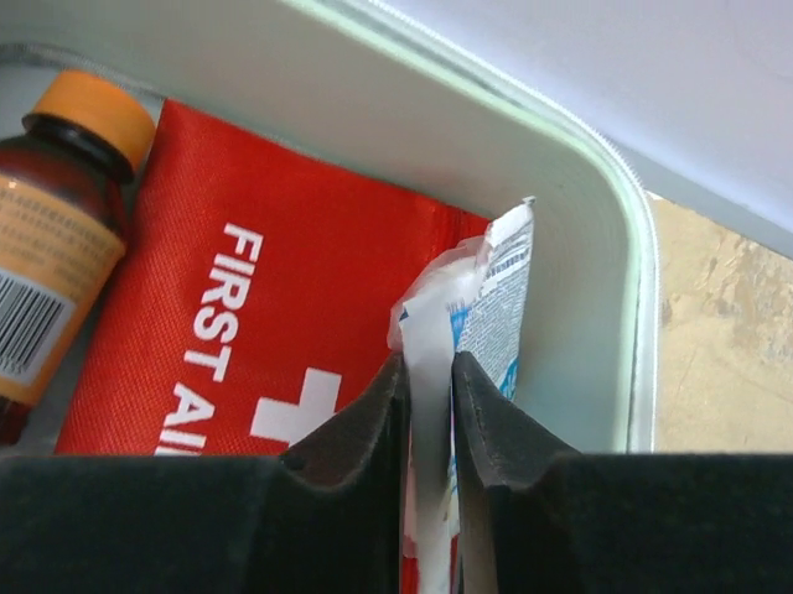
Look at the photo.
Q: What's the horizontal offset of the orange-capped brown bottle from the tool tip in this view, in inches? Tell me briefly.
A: My estimate is 3.9 inches to the left.
